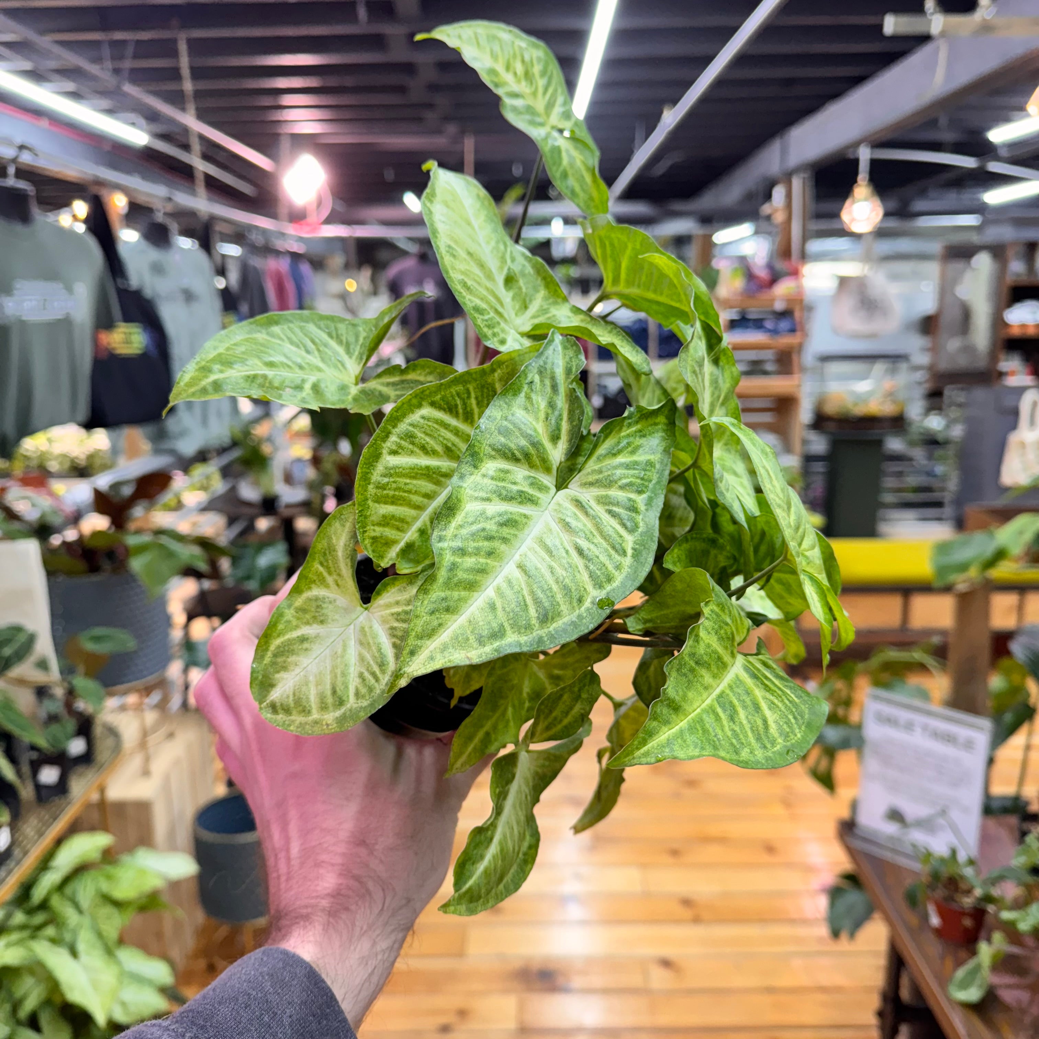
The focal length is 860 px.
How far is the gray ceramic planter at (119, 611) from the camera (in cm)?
207.4
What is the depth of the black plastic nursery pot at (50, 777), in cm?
171.3
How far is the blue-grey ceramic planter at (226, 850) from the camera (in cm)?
225.8
